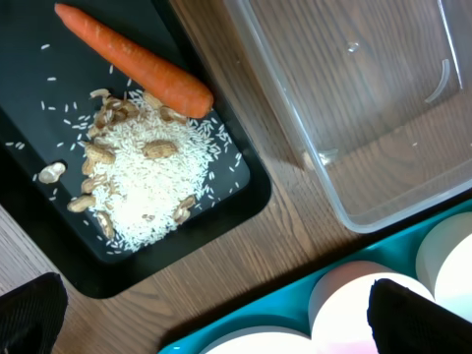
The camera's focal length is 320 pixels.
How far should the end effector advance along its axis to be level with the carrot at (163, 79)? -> ~173 mm.
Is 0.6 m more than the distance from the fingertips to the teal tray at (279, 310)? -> Yes.
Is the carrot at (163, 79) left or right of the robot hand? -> Left.
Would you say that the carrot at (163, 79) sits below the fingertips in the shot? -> No.
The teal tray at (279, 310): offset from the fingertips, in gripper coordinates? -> 65 mm right, 200 mm down, 169 mm forward.
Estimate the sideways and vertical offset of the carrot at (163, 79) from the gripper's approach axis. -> 40 mm left, 34 mm up.
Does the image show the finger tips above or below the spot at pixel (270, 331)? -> Above.
